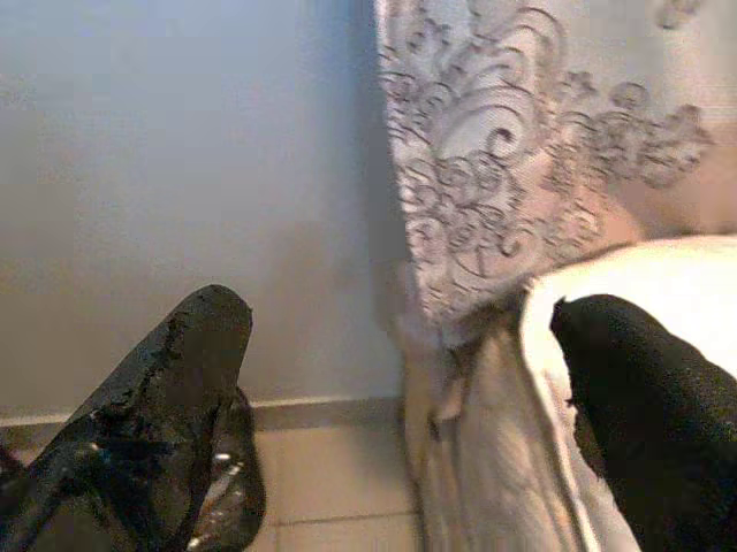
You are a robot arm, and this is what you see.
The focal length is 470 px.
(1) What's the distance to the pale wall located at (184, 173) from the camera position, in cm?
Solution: 51.6 cm
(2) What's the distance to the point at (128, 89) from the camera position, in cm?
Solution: 45.2 cm
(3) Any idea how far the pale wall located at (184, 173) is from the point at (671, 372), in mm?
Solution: 526 mm
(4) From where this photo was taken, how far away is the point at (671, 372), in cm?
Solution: 7.0 cm
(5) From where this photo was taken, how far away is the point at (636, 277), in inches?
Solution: 15.5 in
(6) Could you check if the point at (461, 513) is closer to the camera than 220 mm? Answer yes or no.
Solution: No
